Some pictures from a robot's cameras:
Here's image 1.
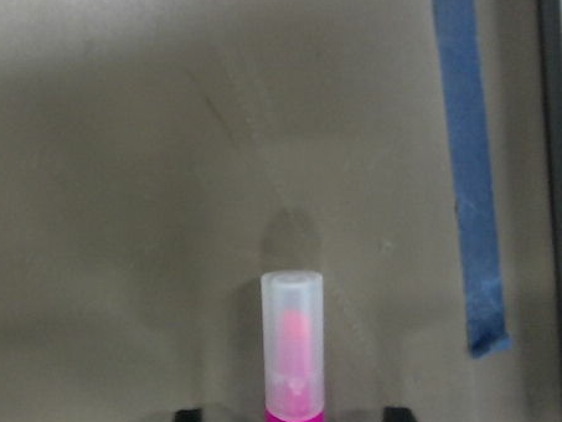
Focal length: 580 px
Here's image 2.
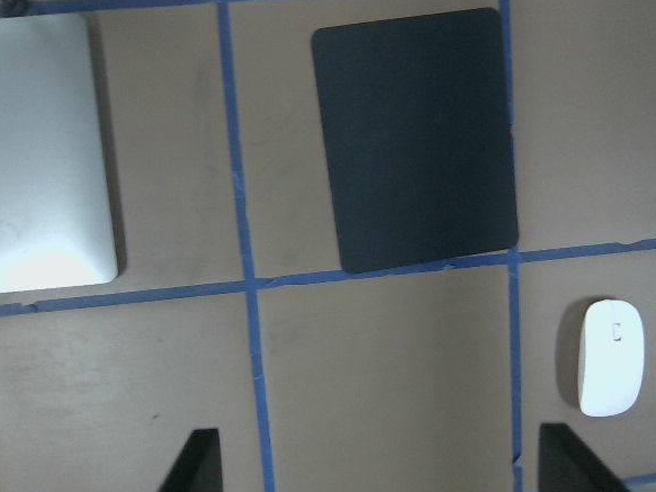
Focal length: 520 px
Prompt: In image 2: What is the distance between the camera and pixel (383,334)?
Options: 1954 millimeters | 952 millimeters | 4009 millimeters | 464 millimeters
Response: 464 millimeters

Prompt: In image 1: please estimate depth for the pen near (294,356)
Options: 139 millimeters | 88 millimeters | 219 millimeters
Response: 139 millimeters

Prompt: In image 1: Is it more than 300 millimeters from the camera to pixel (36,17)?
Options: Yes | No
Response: No

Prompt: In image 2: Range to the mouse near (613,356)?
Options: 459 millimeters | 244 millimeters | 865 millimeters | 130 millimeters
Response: 459 millimeters

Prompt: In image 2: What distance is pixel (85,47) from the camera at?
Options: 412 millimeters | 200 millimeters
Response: 412 millimeters

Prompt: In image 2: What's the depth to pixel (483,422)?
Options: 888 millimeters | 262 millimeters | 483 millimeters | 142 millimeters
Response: 483 millimeters

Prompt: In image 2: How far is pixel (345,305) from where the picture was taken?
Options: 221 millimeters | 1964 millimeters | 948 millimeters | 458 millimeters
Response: 458 millimeters

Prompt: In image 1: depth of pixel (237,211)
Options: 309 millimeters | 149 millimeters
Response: 149 millimeters

